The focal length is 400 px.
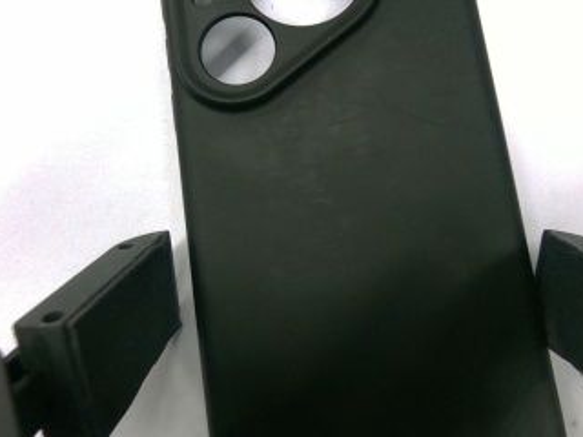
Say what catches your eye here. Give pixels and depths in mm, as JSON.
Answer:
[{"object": "case", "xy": [354, 137], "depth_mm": 87}]

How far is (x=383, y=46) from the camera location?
0.098 metres

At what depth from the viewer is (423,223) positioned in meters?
0.083

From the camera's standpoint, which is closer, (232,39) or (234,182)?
(234,182)

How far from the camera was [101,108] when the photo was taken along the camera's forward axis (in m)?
0.110

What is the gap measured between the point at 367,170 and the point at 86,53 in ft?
0.280

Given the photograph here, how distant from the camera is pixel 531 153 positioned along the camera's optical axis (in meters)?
0.099

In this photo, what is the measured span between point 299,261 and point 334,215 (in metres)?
0.012

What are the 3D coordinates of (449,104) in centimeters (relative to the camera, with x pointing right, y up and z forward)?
(3.7, 2.7, 9.1)

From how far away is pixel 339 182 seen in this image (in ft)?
0.280

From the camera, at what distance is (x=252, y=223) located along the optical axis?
0.086m

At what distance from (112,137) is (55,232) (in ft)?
0.094

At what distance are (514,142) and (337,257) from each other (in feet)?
0.193

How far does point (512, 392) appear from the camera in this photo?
78mm

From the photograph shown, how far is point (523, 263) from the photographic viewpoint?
0.081 meters

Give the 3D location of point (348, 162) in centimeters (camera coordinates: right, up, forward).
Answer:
(1.3, 1.2, 8.6)

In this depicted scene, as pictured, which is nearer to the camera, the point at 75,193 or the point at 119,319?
the point at 119,319
